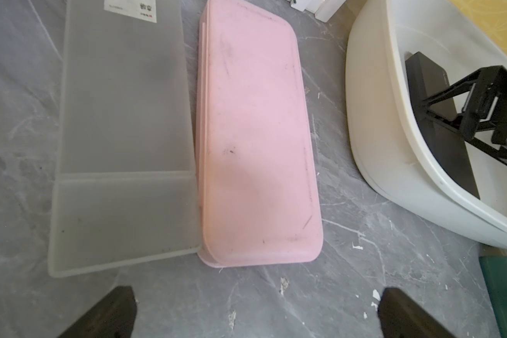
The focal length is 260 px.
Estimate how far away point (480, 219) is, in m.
0.218
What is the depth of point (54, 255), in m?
0.114
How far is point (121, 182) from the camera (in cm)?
13.8
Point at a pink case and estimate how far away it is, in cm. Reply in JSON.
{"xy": [262, 222], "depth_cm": 16.4}
